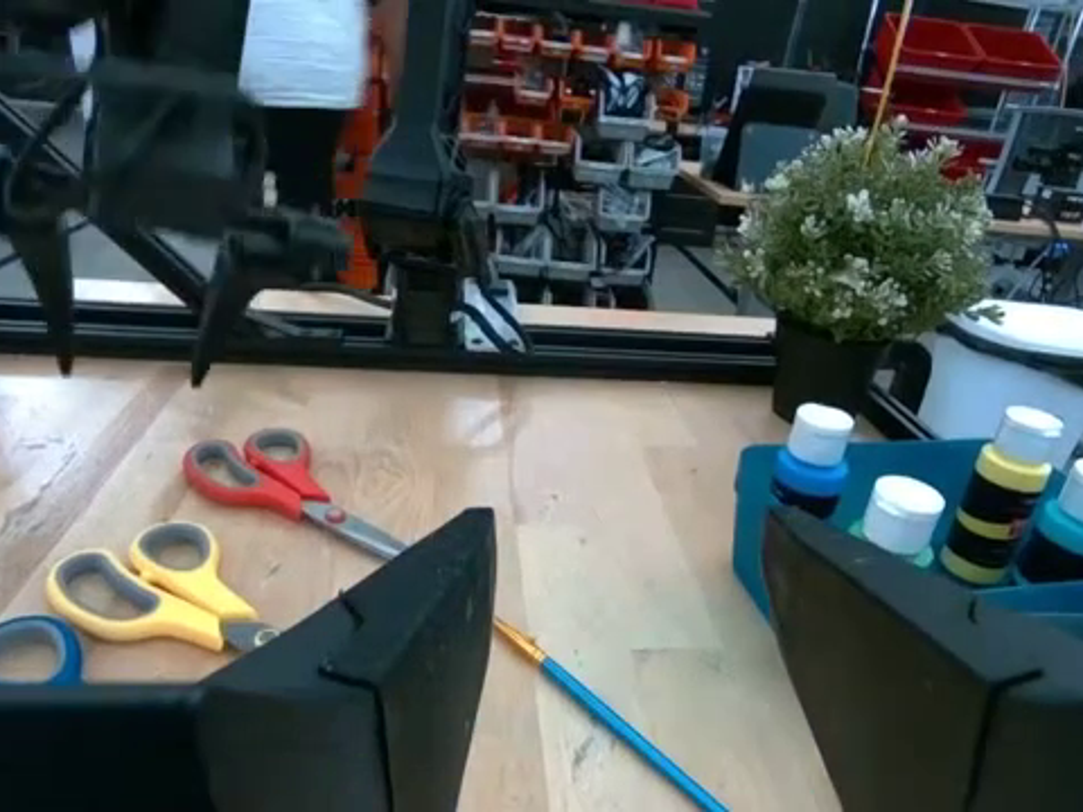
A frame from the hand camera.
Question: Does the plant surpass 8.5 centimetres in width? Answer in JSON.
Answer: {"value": true}

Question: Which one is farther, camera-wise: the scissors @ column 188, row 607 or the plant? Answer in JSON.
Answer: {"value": "plant"}

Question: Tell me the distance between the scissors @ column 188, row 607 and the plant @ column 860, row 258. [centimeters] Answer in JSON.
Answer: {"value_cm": 43.1}

